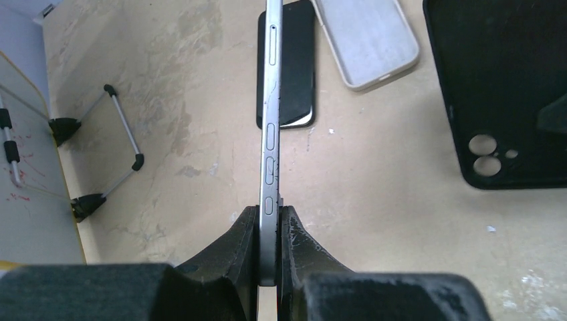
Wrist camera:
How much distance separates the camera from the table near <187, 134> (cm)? 38.2
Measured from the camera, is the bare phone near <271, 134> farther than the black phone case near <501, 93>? No
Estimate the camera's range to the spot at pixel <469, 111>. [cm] 21.7
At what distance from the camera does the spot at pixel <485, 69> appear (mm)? 203
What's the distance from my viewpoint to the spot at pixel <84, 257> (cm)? 40.9
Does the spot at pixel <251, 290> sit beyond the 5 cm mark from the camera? Yes
